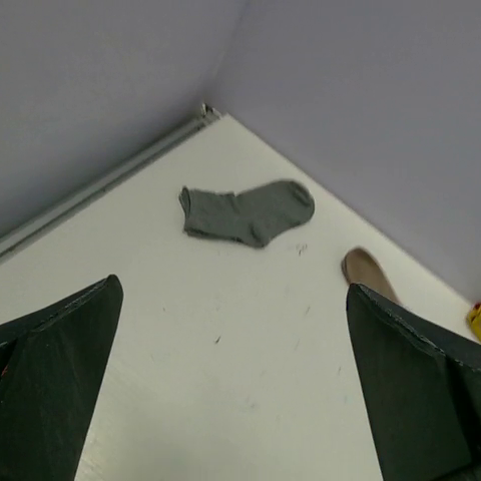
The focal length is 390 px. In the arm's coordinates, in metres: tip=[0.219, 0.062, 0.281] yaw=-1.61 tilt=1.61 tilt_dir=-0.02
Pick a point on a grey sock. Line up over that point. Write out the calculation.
Grey sock: pixel (252, 217)
Going straight down, the gripper lands at: (95, 451)
Gap right in the picture ≈ 0.132 m
Gap up in the picture ≈ 0.323 m
Picture right, in the arm's axes = (cos(yaw), sin(yaw)) = (cos(-1.61), sin(-1.61)) = (-0.039, -0.999)
Picture up, in the arm's axes = (-sin(yaw), cos(yaw)) = (0.999, -0.039)
Move = gap right * picture right + gap up * picture up = 0.132 * (-0.039, -0.999) + 0.323 * (0.999, -0.039) = (0.318, -0.144) m
Goal = tip + move = (0.219, 0.062) + (0.318, -0.144) = (0.537, -0.082) m
Distance to move = sqrt(0.318^2 + (-0.144)^2) = 0.349 m
Lined up to begin with (within 0.02 m)? 0.349 >= 0.02, so no
